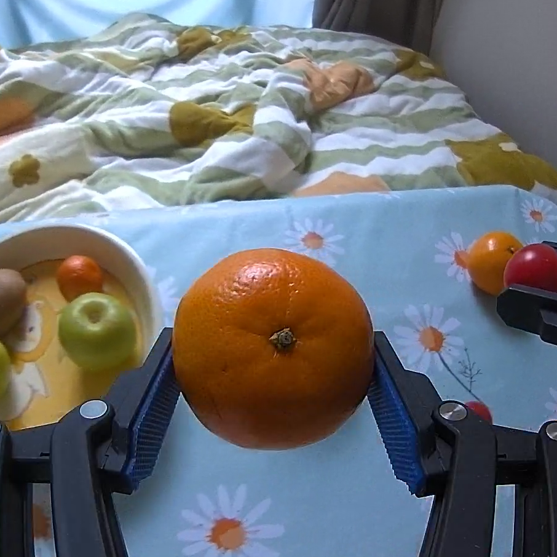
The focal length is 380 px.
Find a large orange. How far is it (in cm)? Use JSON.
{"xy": [272, 342], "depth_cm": 8.6}
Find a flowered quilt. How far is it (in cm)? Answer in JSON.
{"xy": [149, 112], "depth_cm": 67.3}
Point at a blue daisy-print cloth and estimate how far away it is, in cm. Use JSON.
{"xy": [262, 556], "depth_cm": 16.9}
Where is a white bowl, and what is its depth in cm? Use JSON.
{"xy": [47, 243], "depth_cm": 27.3}
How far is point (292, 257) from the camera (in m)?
0.105
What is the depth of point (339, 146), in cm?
73.3
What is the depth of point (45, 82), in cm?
67.9
